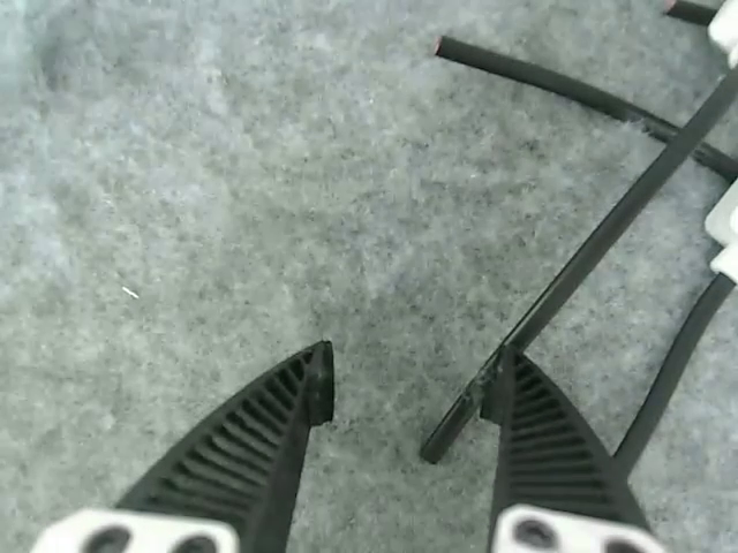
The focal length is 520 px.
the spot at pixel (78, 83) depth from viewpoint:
13.8 centimeters
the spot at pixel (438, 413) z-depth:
13.6 centimeters
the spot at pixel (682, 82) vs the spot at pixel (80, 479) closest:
The spot at pixel (80, 479)
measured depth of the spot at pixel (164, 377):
13.3 centimeters
